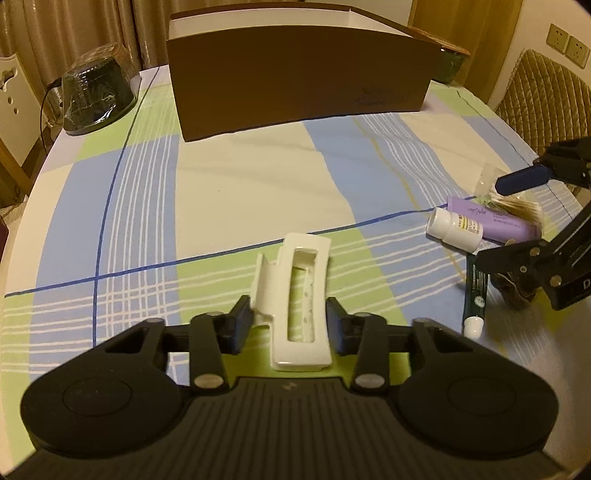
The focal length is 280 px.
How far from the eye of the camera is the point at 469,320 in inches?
6.12

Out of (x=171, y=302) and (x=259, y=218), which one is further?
(x=259, y=218)

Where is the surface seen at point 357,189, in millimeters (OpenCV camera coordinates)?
(59, -41, 238)

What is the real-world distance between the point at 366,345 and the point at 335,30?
27.4 centimetres

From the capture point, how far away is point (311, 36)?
0.703 ft

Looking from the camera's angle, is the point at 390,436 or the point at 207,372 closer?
the point at 390,436

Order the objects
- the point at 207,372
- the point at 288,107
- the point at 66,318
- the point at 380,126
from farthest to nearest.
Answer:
1. the point at 380,126
2. the point at 288,107
3. the point at 66,318
4. the point at 207,372

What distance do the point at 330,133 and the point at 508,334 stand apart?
26.5 centimetres

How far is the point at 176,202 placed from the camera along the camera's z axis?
0.718 feet

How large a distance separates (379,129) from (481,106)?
31.5 cm

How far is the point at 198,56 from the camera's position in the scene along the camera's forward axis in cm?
19.6

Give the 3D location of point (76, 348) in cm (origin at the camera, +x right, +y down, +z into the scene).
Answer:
(-15.0, 7.9, 13.8)

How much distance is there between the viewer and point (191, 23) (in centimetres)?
32.2

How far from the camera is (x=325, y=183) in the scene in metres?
0.240

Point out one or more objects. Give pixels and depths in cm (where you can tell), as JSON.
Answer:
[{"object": "large brown open box", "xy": [296, 85], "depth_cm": 25.9}, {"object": "white plastic clip", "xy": [299, 295], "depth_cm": 16.6}, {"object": "chair", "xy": [547, 96]}]

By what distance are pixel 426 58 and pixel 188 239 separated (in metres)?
0.349

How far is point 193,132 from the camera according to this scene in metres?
0.260

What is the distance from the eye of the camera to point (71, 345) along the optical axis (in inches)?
5.44
